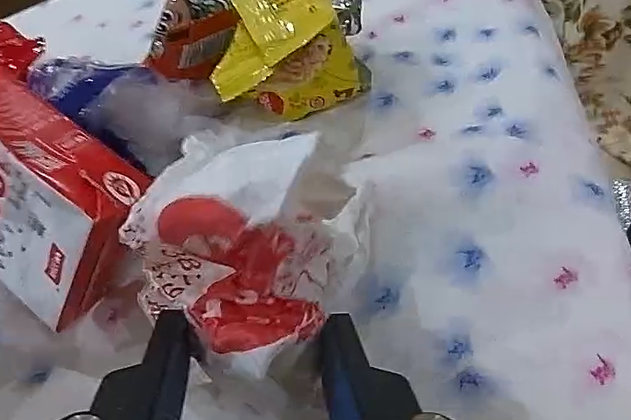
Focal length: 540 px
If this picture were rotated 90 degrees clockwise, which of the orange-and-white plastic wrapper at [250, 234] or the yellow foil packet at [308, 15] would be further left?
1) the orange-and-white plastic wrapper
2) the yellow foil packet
1)

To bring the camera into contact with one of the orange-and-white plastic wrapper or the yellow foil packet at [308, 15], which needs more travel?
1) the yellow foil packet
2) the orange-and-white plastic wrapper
1)

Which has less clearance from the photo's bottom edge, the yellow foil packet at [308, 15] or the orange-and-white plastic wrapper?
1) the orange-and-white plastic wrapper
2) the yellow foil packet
1)

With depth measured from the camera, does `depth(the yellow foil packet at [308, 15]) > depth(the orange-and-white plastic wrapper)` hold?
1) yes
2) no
1)

